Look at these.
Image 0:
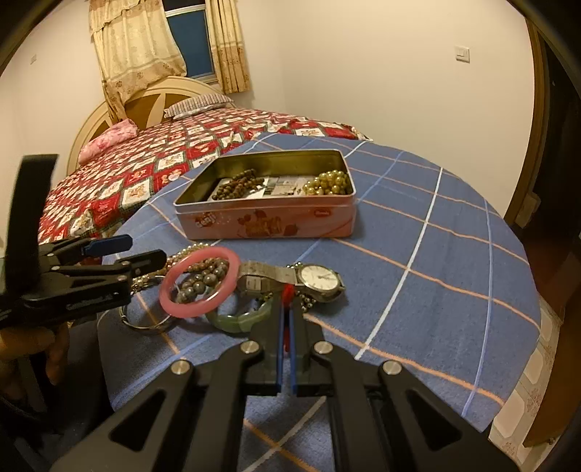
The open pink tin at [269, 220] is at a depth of 22.4 centimetres.
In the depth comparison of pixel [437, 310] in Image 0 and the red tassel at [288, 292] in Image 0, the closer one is the red tassel at [288, 292] in Image 0.
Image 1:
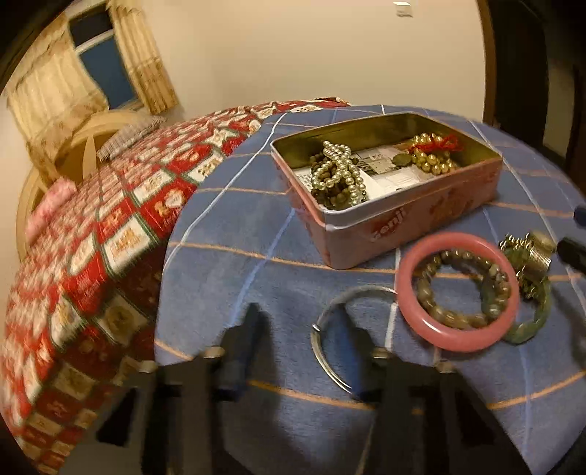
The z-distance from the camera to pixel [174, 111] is 170.8 centimetres.
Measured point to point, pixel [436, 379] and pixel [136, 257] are 34.1 centimetres apart.
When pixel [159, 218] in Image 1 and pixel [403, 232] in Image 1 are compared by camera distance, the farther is pixel [159, 218] in Image 1.
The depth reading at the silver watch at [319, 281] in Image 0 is 16.0 centimetres.
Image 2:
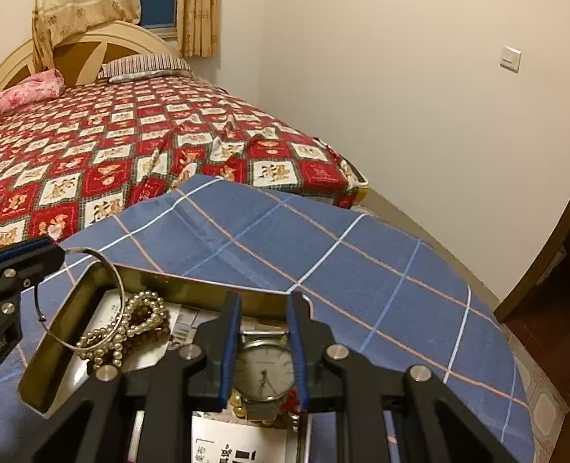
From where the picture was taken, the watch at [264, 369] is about 9.6 centimetres away.
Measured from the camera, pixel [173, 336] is 21.3 centimetres away.
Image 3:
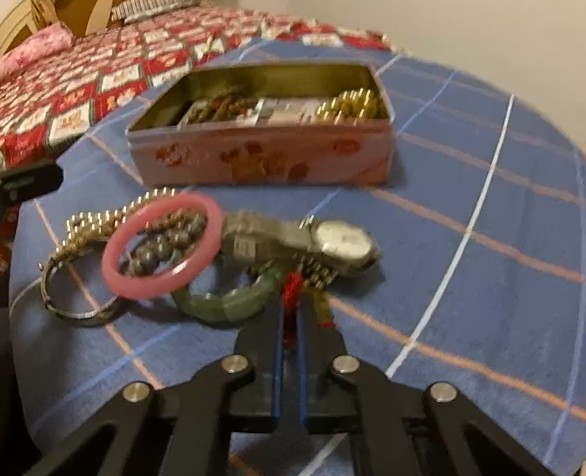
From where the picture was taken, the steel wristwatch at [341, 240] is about 15.4 centimetres away.
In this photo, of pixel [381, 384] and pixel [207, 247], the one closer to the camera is pixel [381, 384].
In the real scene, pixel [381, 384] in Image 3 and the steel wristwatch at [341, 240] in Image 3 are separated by 9.1 centimetres, point to point.
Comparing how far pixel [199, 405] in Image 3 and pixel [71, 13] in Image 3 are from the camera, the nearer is pixel [199, 405] in Image 3.
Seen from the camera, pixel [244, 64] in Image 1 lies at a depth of 140.9 centimetres.
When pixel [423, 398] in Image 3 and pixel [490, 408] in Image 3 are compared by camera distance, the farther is pixel [490, 408] in Image 3.
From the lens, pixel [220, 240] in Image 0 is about 24.8 centimetres away.
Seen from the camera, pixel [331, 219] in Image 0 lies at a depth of 21.5 centimetres.
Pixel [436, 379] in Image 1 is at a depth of 6.0 centimetres.
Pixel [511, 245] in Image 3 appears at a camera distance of 17.0 centimetres.
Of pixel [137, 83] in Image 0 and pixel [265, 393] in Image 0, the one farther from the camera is pixel [137, 83] in Image 0.
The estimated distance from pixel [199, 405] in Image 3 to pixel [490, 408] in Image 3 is 12.0 centimetres.
